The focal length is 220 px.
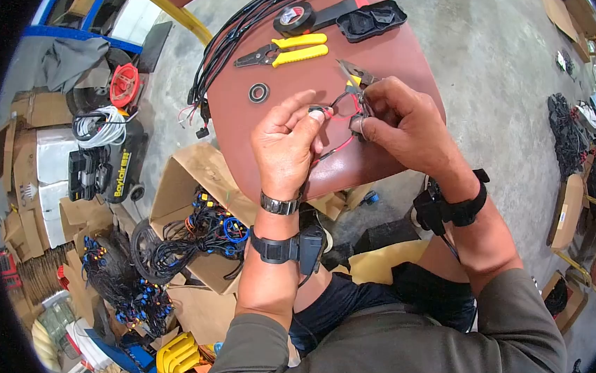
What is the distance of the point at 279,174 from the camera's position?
0.242 meters

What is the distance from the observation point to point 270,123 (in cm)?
23.5

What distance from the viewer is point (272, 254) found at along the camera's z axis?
0.280 metres

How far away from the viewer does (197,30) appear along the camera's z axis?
1.116ft

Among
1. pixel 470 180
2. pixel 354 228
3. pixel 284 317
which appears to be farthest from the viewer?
pixel 354 228

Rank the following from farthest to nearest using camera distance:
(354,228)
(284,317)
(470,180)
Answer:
(354,228) > (284,317) > (470,180)

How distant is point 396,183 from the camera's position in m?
0.738

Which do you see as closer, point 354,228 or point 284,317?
point 284,317

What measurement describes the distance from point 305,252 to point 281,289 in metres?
0.074

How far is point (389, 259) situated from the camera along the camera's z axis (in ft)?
1.634

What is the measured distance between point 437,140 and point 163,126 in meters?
1.164

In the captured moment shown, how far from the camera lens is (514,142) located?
0.544 meters

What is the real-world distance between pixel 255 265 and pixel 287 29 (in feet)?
1.178

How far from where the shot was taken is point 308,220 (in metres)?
0.767

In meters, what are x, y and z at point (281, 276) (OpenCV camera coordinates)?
(-0.025, 0.131, 0.296)

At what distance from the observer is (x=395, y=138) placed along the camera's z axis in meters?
0.206

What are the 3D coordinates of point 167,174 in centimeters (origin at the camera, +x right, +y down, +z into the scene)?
(-44.6, -3.8, 63.8)

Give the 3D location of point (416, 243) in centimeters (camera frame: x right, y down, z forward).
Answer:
(31.2, 15.6, 49.6)

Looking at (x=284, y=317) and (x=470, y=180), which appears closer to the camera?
(x=470, y=180)

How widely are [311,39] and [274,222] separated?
28.3 cm

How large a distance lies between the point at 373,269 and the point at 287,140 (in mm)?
430

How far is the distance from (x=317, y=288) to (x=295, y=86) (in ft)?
1.207
